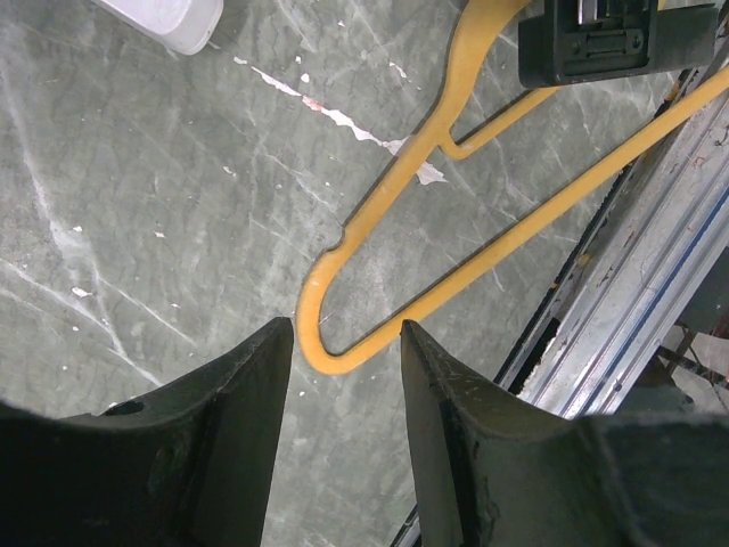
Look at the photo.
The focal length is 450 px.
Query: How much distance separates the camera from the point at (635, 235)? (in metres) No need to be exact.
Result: 0.29 m
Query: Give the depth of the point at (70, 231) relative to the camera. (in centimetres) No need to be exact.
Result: 21 cm
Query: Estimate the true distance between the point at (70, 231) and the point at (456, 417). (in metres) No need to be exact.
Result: 0.21 m
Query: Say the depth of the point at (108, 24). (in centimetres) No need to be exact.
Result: 19 cm
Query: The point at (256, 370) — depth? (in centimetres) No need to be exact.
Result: 11 cm
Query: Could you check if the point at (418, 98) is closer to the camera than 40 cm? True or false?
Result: true
